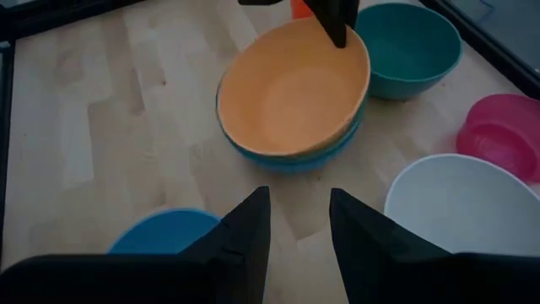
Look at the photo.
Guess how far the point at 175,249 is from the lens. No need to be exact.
about 300 millimeters
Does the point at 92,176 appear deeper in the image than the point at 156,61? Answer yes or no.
no
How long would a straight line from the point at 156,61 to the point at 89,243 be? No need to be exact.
about 302 millimeters
